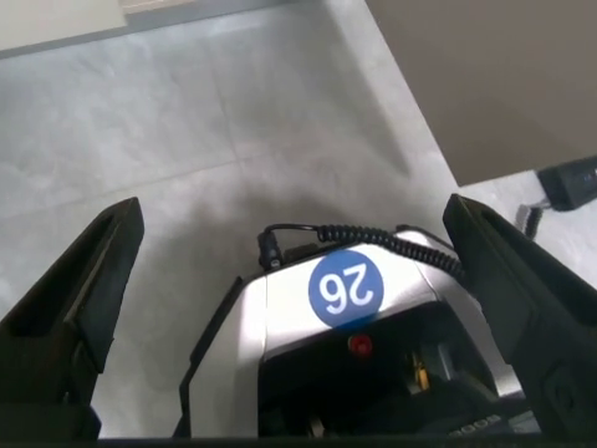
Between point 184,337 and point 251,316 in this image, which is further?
point 184,337

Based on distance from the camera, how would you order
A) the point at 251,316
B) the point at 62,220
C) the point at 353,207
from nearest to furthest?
the point at 251,316 < the point at 62,220 < the point at 353,207

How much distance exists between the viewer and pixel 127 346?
0.68 meters

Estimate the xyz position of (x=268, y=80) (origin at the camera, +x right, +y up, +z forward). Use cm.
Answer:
(-5.8, 26.8, 76.0)

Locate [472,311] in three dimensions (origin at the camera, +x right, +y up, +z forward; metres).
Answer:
(0.226, -0.115, 0.547)

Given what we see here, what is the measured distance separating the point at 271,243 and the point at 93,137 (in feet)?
1.31

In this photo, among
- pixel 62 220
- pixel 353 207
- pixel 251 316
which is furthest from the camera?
pixel 353 207

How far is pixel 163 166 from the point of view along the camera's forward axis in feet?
2.32

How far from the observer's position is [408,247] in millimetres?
522

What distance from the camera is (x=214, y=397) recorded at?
47.1 centimetres

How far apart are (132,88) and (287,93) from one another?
0.28 meters

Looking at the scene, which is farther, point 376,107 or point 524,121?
point 376,107

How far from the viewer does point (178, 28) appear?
0.72 meters

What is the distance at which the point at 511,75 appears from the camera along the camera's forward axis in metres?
0.51

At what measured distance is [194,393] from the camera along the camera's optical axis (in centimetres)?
47.3

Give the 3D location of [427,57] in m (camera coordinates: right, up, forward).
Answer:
(0.191, 0.248, 0.624)

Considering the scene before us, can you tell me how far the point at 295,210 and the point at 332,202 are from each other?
7.4 cm

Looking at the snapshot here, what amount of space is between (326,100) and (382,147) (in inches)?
5.58

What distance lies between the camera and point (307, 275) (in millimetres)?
496

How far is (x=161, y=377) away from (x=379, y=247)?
1.496 ft

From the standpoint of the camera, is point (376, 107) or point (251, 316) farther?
point (376, 107)

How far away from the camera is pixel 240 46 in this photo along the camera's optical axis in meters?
0.75

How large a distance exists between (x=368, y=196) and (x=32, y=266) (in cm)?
61.4
